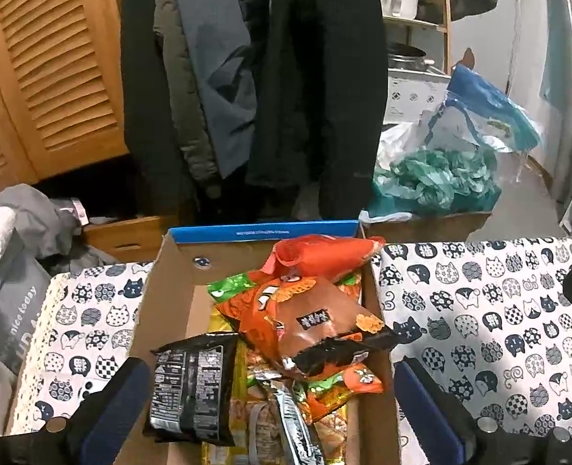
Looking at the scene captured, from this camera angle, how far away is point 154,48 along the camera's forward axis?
45.8 cm

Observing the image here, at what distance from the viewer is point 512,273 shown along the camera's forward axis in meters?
0.41

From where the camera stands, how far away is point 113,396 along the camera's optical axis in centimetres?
7.2

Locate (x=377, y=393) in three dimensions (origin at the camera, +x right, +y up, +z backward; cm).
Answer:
(8.5, -14.2, -23.8)

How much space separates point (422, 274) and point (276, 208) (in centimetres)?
54.3

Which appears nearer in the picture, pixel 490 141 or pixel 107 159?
pixel 490 141

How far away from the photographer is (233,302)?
289mm

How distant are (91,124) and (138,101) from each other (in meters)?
0.18

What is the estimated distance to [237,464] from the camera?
8.30 inches

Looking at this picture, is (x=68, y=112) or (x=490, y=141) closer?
(x=490, y=141)

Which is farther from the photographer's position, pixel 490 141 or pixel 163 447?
pixel 490 141

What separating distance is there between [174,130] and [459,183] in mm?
580

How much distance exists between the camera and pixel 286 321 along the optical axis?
21.5 cm

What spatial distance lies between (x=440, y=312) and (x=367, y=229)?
10.83 inches

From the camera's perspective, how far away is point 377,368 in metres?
0.24

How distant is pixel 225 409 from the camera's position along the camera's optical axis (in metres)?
0.23

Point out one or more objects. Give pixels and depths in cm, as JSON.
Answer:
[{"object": "snack box", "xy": [174, 296], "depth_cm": 34.4}]

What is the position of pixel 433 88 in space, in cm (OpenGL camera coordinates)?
(40.8, 41.1, -71.0)
